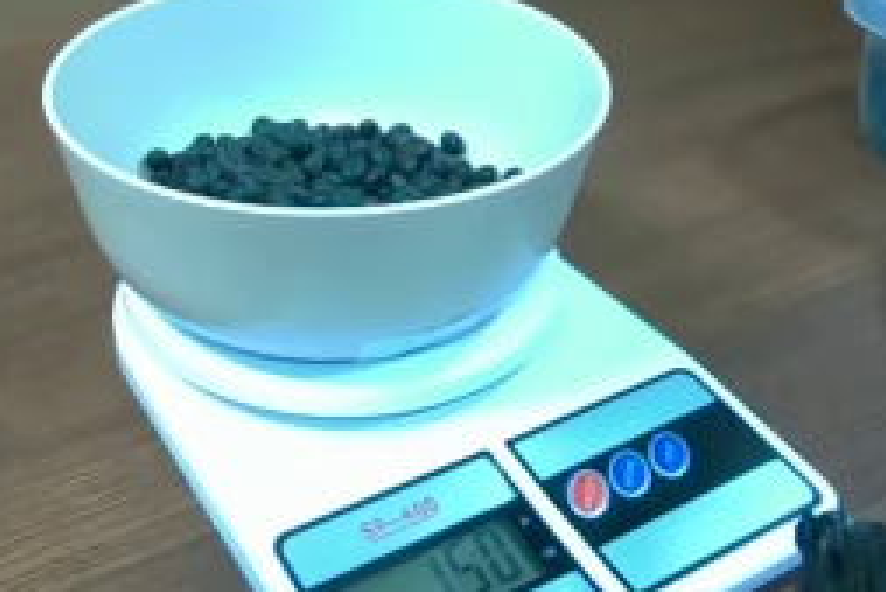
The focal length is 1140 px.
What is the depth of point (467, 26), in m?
0.394
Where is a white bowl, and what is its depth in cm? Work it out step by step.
Location: (320, 285)
Opposite edges: (68, 166), (586, 166)
Size in the image = 586 - 68 = 518 px
True size ≈ 13.5 cm
Distance from the camera = focal length · true size / size in the image = 1140 · 13.5 / 518 = 29.7 cm
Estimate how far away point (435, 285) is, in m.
0.291
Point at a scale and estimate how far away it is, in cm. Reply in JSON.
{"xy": [499, 499], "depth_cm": 30.0}
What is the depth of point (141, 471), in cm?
34.1
